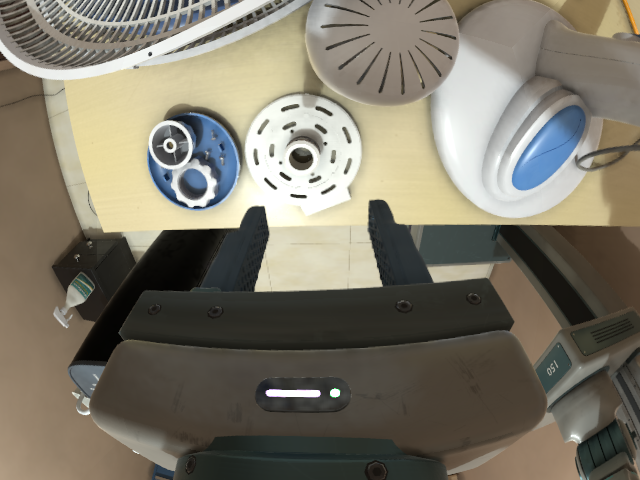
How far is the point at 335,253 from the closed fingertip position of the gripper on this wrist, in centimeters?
117.4

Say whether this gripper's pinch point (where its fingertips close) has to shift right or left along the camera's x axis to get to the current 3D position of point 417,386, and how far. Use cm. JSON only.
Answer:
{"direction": "right", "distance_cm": 2.1}

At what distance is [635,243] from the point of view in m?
0.472

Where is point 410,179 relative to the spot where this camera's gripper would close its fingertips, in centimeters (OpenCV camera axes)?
(10.0, -5.3, 13.0)

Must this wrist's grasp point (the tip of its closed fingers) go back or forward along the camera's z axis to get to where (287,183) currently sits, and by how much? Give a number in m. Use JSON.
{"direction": "forward", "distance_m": 0.127}

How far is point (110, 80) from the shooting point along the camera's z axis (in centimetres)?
22.3

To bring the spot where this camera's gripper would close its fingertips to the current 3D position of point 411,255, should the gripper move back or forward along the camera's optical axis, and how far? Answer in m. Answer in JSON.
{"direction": "back", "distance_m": 0.054}

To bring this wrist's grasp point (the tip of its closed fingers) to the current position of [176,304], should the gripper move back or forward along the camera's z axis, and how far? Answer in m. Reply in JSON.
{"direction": "back", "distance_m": 0.088}

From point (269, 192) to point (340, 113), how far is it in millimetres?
110

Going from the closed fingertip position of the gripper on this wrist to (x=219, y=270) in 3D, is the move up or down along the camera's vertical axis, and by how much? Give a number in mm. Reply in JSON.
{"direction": "down", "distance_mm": 25}

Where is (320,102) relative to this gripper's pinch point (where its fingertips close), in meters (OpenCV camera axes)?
(0.002, -0.116, 0.082)

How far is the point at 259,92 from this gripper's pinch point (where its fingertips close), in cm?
16.3

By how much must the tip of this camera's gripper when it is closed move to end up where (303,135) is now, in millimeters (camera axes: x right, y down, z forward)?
(-15, -88, 99)

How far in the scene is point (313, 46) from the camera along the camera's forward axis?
0.141 m

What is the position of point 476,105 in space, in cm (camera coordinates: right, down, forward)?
(14.9, -12.8, 22.2)

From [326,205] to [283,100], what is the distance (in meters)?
0.119

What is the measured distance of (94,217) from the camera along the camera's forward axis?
1.222 metres

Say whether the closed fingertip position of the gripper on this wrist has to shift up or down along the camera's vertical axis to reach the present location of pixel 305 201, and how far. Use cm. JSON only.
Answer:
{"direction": "up", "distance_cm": 2.8}

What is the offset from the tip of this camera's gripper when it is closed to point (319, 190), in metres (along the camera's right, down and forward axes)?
(0.001, -0.039, 0.131)

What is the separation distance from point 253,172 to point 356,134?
0.111 metres
